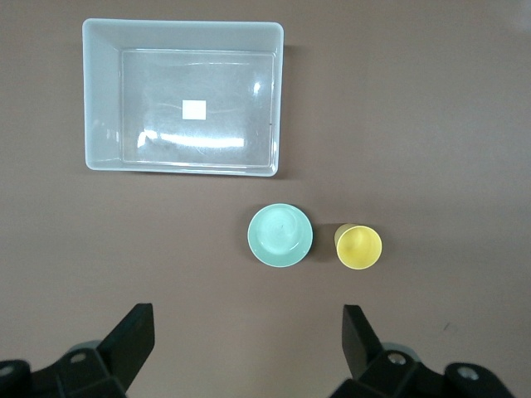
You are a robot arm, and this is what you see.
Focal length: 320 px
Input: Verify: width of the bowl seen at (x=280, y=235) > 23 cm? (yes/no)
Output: no
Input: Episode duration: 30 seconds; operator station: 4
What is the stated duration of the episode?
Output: 30 seconds
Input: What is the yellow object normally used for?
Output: It appears to be a cup, which is normally used for holding drinks.
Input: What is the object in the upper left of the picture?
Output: It is an empty, translucent plastic bin.
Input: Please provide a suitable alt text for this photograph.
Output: Overhead view of tableware and a plastic container on a plain surface, with black robotic grippers at the lower edge.
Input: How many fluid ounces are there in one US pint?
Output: 16 US fluid ounces
